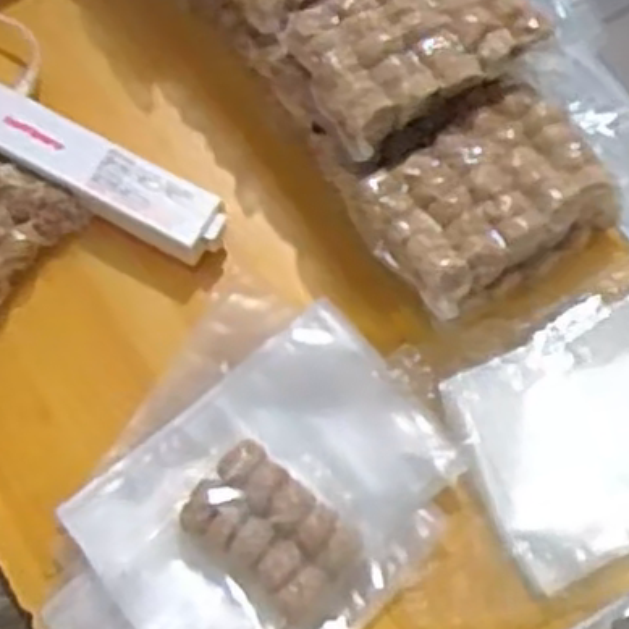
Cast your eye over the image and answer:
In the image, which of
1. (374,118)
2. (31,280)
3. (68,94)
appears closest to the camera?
(374,118)

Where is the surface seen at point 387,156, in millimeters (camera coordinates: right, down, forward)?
(59, -128, 873)

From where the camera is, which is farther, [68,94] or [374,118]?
[68,94]

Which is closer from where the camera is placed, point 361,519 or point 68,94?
point 361,519

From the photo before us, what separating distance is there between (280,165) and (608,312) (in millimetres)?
307

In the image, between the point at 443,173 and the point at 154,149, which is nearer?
the point at 443,173

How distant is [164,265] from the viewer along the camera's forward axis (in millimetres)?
932

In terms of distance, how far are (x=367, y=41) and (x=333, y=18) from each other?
0.033 metres

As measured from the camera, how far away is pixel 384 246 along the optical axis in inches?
33.30

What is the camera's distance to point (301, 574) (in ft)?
2.631

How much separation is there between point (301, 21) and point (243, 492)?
14.48 inches

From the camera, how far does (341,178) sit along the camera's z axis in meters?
0.867

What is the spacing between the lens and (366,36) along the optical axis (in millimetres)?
845

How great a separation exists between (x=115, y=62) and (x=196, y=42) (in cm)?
8.2

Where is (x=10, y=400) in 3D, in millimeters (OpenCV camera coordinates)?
(-251, 71, 897)

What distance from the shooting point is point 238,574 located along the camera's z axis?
82.8 centimetres

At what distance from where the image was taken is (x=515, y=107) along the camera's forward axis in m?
0.874

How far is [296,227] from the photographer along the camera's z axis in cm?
94.8

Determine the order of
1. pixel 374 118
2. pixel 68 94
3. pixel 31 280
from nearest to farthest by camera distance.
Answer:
pixel 374 118
pixel 31 280
pixel 68 94

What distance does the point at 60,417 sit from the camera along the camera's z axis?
2.947 feet

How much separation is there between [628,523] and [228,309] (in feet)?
1.161

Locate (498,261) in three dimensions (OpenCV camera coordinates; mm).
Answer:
(141, -41, 833)

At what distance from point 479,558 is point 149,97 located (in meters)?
0.497
